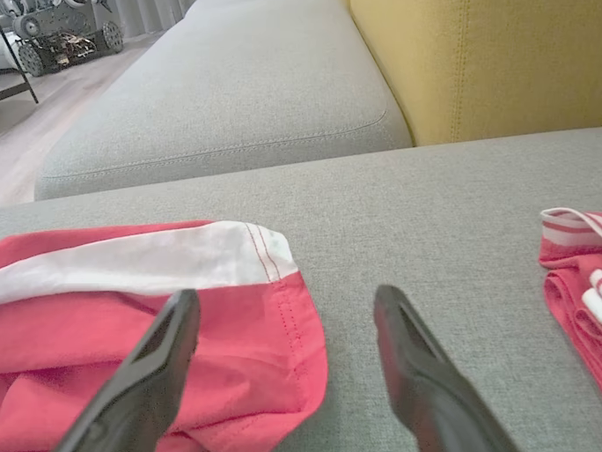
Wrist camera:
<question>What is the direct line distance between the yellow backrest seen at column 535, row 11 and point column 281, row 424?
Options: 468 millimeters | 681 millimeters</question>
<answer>468 millimeters</answer>
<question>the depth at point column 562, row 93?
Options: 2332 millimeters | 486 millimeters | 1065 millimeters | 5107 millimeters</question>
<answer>486 millimeters</answer>
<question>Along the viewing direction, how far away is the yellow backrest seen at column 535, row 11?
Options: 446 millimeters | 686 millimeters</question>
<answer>446 millimeters</answer>
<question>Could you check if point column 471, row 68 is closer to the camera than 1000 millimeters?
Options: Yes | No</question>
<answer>Yes</answer>
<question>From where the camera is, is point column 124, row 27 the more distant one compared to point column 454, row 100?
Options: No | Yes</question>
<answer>Yes</answer>
